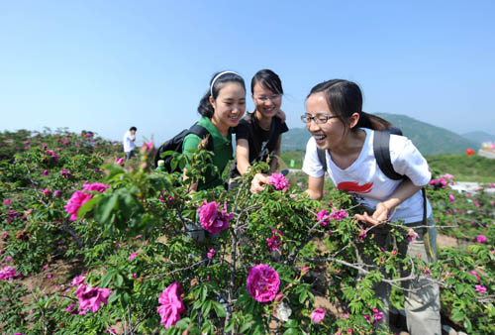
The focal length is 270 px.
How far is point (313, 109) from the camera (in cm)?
106.0
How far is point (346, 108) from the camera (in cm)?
103.5
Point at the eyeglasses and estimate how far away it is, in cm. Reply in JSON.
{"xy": [317, 118], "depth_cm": 105.0}
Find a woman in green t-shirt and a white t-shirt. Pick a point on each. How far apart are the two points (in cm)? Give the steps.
Woman in green t-shirt: pixel (219, 122), depth ≈ 128.6 cm
White t-shirt: pixel (373, 176), depth ≈ 112.8 cm
Offset in the image plane ≈ 70.3 cm
Depth offset = 128.6 - 112.8 = 15.8 cm
Straight-line distance = sqrt(offset in the image plane^2 + depth offset^2) = sqrt(70.3^2 + 15.8^2) = 72.1 cm
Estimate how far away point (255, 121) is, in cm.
150.0
